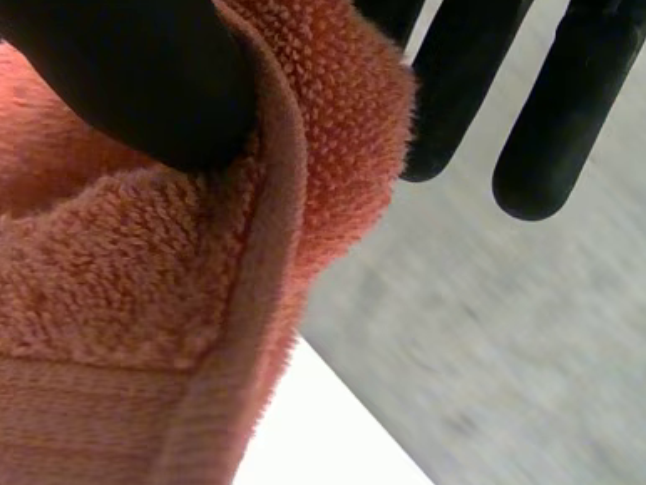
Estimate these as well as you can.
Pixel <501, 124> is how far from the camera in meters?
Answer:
The range from the camera to pixel <501, 124> is 0.735 metres.
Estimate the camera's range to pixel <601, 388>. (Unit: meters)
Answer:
The distance between the lens and pixel <601, 388> is 0.686 metres.
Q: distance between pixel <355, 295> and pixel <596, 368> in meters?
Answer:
The estimated distance from pixel <596, 368> to pixel <355, 295> is 0.277 metres.
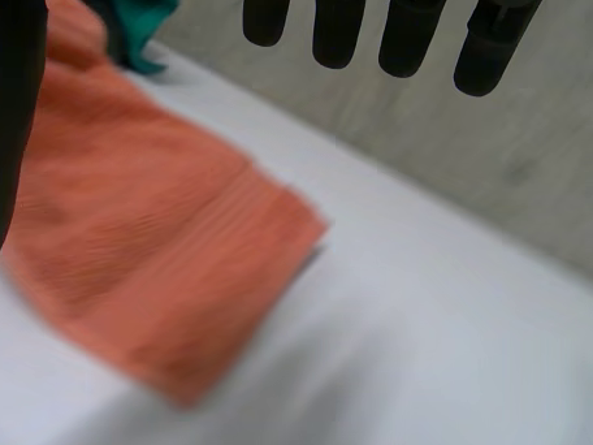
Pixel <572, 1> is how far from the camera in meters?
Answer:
The range from the camera to pixel <572, 1> is 0.530 metres.
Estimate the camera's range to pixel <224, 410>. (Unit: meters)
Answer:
The distance between the lens and pixel <224, 410> is 0.224 metres.
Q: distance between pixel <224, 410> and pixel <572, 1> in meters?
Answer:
The estimated distance from pixel <572, 1> to pixel <224, 410> is 0.525 metres.
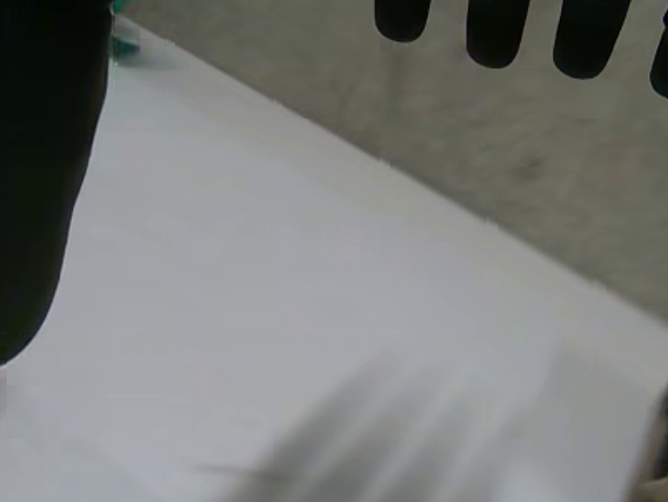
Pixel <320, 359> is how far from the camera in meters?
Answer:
The range from the camera to pixel <320, 359> is 0.349 metres.
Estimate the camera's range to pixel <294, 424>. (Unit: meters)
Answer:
The distance between the lens and pixel <294, 424> is 0.295 metres.
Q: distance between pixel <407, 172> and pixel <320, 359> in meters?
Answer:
The estimated distance from pixel <320, 359> to pixel <407, 172> is 0.431 metres.
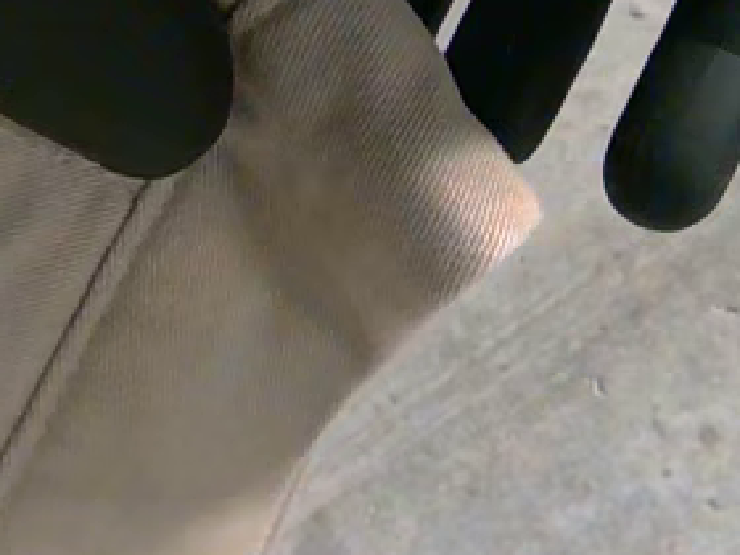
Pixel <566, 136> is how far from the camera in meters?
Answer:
The range from the camera to pixel <566, 136> is 0.697 metres.
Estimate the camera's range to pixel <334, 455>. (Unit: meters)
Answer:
The distance between the lens and pixel <334, 455> is 0.709 metres.
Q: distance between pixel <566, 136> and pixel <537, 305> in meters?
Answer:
The estimated distance from pixel <537, 305> to pixel <566, 136> is 0.115 metres.
